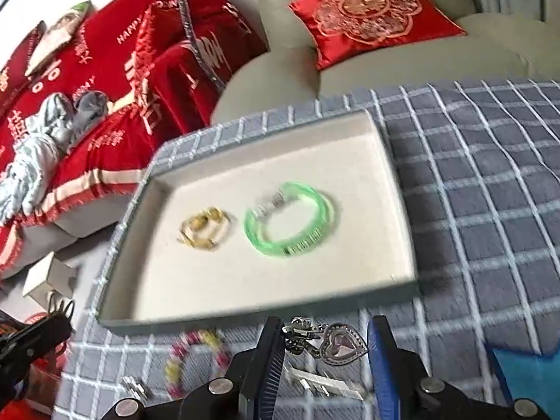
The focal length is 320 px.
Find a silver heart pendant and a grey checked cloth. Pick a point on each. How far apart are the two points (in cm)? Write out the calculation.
Silver heart pendant: at (342, 345), depth: about 12.3 cm
Grey checked cloth: at (549, 207), depth: about 22.2 cm
Offset in the image plane: about 20.0 cm
Depth offset = 22.2 - 12.3 = 9.9 cm
Distance = sqrt(offset in the image plane^2 + depth offset^2) = sqrt(20.0^2 + 9.9^2) = 22.3 cm
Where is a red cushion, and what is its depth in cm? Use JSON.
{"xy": [383, 9], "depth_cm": 67.5}
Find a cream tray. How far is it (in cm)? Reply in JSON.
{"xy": [165, 284], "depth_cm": 28.6}
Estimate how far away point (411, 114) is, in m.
0.34
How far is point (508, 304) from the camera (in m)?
0.19
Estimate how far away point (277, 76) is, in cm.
67.6
